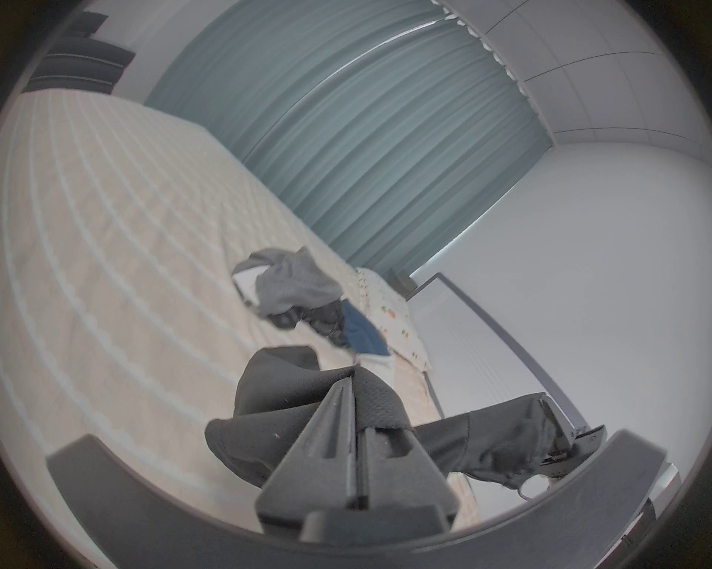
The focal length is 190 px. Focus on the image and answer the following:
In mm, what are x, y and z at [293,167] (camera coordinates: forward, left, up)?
(1308, 481, 903)

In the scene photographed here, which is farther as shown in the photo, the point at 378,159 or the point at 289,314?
the point at 378,159

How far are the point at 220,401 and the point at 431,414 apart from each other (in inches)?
28.93

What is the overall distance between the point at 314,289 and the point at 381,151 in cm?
137.5

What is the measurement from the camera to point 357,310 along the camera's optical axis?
560mm

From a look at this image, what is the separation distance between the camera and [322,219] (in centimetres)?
149.1

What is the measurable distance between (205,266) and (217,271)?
2.7 cm

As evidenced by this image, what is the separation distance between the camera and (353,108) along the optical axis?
1140 millimetres

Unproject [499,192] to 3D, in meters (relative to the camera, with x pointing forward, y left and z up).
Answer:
(1.433, -1.353, 0.867)

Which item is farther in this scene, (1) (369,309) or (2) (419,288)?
(2) (419,288)

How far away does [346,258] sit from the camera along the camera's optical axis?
1.642 m

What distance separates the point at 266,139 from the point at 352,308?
152.0 cm

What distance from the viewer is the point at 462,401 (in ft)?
2.098

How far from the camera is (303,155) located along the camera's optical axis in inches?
50.25

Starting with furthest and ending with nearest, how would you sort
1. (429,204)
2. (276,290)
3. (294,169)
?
(429,204) > (294,169) > (276,290)

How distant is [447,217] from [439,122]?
0.806m

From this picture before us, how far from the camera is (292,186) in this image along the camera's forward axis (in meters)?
1.369

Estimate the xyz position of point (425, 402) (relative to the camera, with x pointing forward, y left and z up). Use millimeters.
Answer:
(675, -283, -480)

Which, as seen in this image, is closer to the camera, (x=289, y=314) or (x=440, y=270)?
(x=289, y=314)

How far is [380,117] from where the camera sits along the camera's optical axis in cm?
117.4

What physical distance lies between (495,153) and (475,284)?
1.318m

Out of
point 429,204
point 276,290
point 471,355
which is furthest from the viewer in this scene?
point 429,204

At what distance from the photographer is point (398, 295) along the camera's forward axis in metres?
1.352
